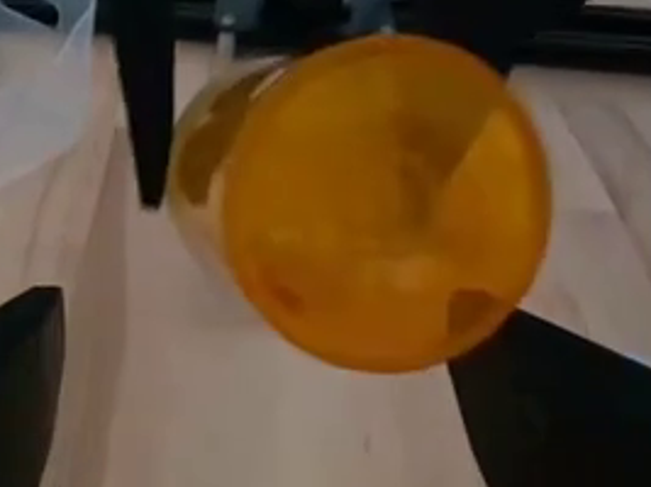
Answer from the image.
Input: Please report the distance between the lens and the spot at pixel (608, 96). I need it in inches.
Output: Maybe 21.8in.
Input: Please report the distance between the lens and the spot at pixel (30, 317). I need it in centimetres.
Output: Roughly 9.1cm from the viewpoint.
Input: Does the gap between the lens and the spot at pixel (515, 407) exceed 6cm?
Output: Yes
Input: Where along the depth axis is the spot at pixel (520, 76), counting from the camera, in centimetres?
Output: It's about 56.1cm away.
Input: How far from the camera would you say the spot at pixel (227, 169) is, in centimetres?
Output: I'd estimate 9.0cm.
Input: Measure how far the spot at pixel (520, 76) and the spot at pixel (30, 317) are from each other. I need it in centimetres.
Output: ~51.4cm
